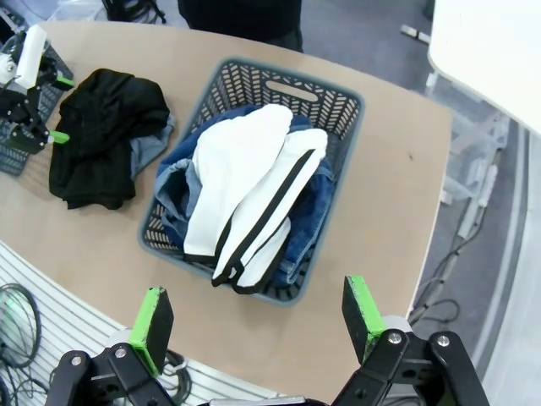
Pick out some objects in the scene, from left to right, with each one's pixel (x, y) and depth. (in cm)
1. gray plastic basket: [13, 161]; 49.6 cm
2. white table: [69, 324]; 60.2 cm
3. black garment: [110, 108]; 43.2 cm
4. blue denim jeans: [177, 187]; 37.0 cm
5. white jacket: [251, 172]; 31.6 cm
6. black garment: [263, 20]; 63.8 cm
7. gray plastic basket: [336, 110]; 44.9 cm
8. clear plastic box: [479, 130]; 79.6 cm
9. white table: [490, 48]; 57.5 cm

